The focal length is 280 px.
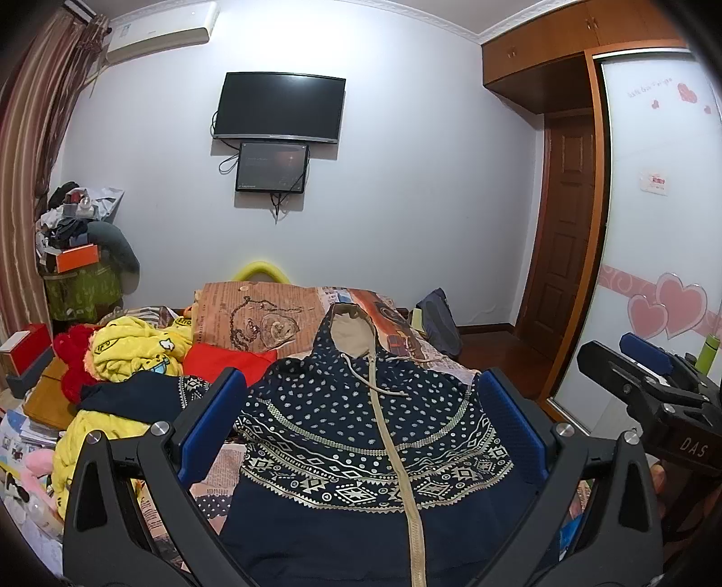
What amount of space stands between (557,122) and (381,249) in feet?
6.189

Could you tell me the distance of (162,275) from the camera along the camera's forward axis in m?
1.396

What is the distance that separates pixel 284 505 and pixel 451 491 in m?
0.200

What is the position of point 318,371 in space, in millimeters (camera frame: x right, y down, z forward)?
(-89, 164, 550)

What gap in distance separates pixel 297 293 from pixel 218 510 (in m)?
0.796

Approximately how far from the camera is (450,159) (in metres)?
1.675

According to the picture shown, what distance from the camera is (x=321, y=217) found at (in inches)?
62.40

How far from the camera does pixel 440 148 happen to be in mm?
1634

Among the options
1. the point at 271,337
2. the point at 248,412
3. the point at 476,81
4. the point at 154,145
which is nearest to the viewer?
the point at 248,412

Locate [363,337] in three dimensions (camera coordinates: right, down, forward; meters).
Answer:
(0.003, 0.119, 0.712)

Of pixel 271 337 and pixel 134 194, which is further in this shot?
pixel 134 194

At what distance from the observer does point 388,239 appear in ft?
5.724

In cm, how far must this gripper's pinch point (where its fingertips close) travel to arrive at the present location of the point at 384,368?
47.4

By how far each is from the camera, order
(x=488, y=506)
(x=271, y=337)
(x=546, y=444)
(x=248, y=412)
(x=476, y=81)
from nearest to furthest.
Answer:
(x=546, y=444) < (x=488, y=506) < (x=248, y=412) < (x=271, y=337) < (x=476, y=81)

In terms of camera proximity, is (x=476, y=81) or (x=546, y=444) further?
(x=476, y=81)

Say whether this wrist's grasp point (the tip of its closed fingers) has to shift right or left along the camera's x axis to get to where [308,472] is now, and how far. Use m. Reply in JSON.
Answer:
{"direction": "left", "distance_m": 0.073}

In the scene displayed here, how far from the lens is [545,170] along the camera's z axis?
1776mm

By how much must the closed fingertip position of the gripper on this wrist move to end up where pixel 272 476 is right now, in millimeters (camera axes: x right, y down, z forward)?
(-119, 212, 168)

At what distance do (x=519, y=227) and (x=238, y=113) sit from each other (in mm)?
2201

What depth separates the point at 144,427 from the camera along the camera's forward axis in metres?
0.339

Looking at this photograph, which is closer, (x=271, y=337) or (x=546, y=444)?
(x=546, y=444)

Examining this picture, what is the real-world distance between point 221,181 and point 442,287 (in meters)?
1.635

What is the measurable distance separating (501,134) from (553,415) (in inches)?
77.43

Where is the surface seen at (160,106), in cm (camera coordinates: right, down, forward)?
(-121.4, -111.7, 105.0)

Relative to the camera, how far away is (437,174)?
168.9cm

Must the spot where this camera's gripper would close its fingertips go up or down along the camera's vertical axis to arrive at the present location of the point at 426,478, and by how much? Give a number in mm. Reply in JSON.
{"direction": "down", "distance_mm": 202}

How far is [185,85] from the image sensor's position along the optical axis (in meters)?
1.055
